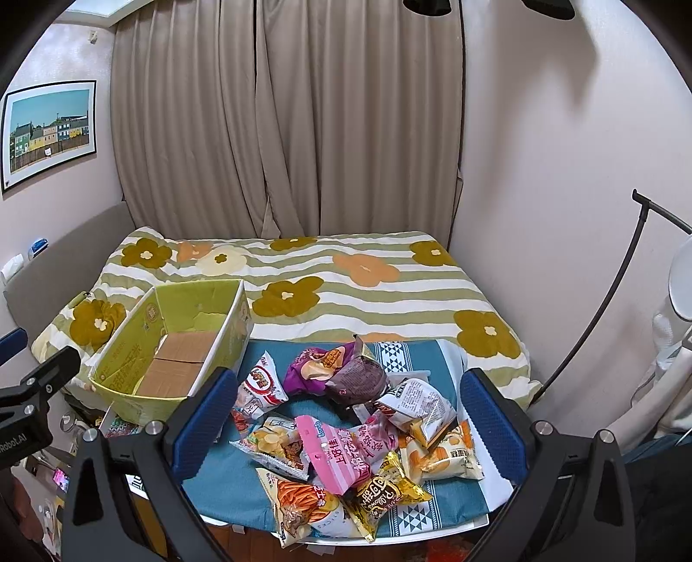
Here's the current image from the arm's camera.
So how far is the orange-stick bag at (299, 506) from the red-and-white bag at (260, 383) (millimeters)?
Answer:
201 mm
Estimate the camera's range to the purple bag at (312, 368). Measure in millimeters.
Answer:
410 mm
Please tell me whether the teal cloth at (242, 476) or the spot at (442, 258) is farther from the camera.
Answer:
the spot at (442, 258)
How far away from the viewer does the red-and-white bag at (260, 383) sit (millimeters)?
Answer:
378 mm
